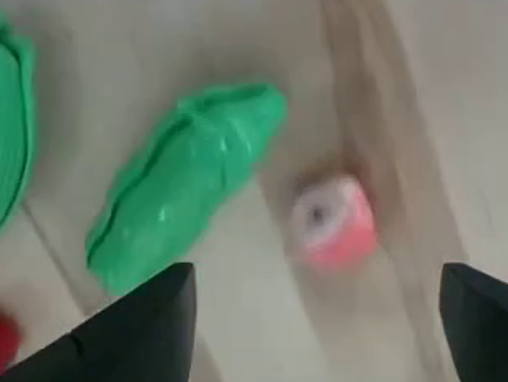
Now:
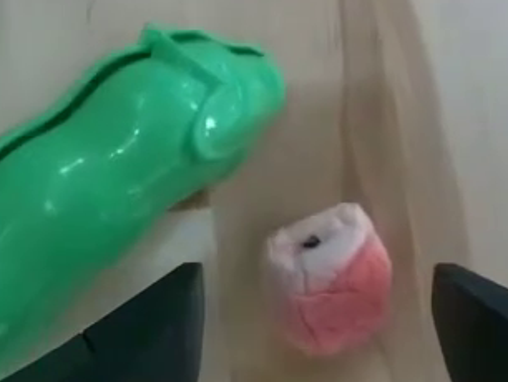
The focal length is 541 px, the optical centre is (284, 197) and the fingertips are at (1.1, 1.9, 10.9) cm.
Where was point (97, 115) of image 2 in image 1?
[166, 170]
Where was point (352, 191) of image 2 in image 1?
[351, 152]
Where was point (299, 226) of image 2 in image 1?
[311, 197]
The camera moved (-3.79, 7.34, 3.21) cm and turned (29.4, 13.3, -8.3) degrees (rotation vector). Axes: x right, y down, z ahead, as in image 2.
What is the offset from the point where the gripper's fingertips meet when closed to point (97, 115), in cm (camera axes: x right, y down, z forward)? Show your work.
Same point in image 1: (166, 170)
Lens distortion: small
With the camera's turn undone = (166, 170) rotated by (-29.4, -13.3, 8.3) degrees = (-17, 446)
Parallax in y = 446 - 115 = 331 px
Pixels from centre = 446 - 197 = 249 px
Depth = (focal length * move down - pixels from centre * move ahead) / parallax = (541 * 7.34 - 249 * 3.21) / 331 = (3970.94 - 799.29) / 331 = 3171.65 / 331 = 9.6 cm
Right of the camera = (x - centre x) * depth / focal length = (97 - 284) * 9.6 / 541 = -3.3 cm
Down from the camera = (y - centre y) * depth / focal length = (115 - 197) * 9.6 / 541 = -1.5 cm
From the fingertips = (right, down, depth) - fingertips = (-3.3, -1.5, 9.6) - (1.1, 1.9, 10.9) = (-4.4, -3.4, -1.3) cm
Is that point where the fingertips would close? no
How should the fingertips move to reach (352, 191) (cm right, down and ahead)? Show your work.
Same point in image 1: (351, 152)
Lens distortion: small
With the camera's turn undone = (351, 152) rotated by (-29.4, -13.3, 8.3) degrees = (207, 447)
Parallax in y = 447 - 191 = 256 px
Pixels from centre = 447 - 197 = 250 px
Depth = (focal length * move down - pixels from centre * move ahead) / parallax = (541 * 7.34 - 250 * 3.21) / 256 = (3970.94 - 802.5) / 256 = 3168.44 / 256 = 12.4 cm
Right of the camera = (x - centre x) * depth / focal length = (352 - 284) * 12.4 / 541 = 1.6 cm
Down from the camera = (y - centre y) * depth / focal length = (191 - 197) * 12.4 / 541 = -0.1 cm
From the fingertips = (right, down, depth) - fingertips = (1.6, -0.1, 12.4) - (1.1, 1.9, 10.9) = (0.5, -2.0, 1.5) cm
Is that point where the fingertips would close? no
